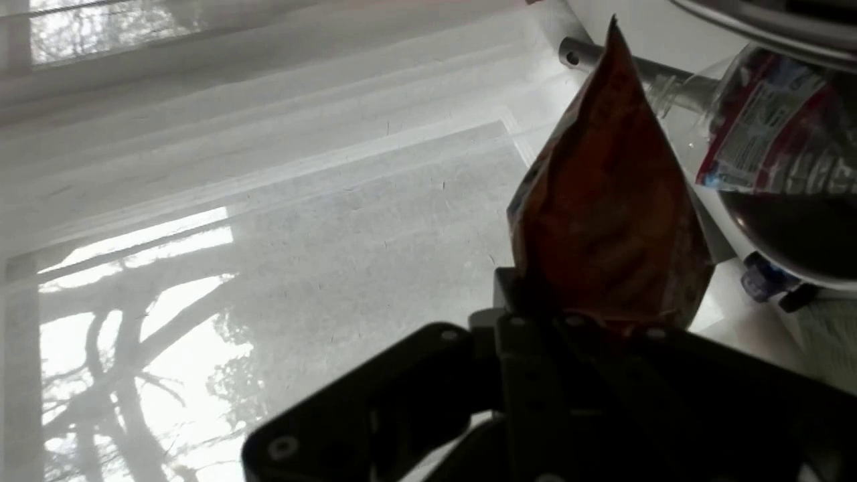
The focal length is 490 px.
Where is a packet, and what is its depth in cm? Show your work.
Location: (616, 221)
Endpoints: (511, 243), (676, 159)
Apparent size = sqrt((676 - 511)^2 + (243 - 159)^2) = 185 px
Actual size ≈ 5.9 cm
Distance from the camera = focal length * actual size / apparent size = 490 * 5.9 / 185 = 15.6 cm
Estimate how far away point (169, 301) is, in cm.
44.3
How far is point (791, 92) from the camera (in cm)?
26.5
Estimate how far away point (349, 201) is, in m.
0.480
